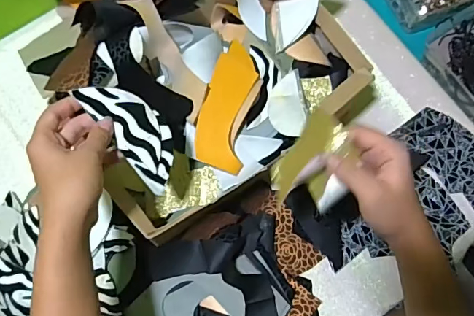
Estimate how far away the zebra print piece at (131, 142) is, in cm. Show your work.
Opposite edges: (77, 89), (163, 193)
Actual size: about 13.3 cm
Size in the image = sqrt((163 - 77)^2 + (193 - 89)^2) = 135 px
Focal length: about 440 px
Depth = focal length * actual size / size in the image = 440 * 13.3 / 135 = 43.3 cm
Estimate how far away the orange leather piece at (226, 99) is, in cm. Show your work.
Opposite edges: (241, 44), (213, 168)
Actual size: about 14.6 cm
Size in the image = sqrt((241 - 213)^2 + (168 - 44)^2) = 127 px
Depth = focal length * actual size / size in the image = 440 * 14.6 / 127 = 50.6 cm
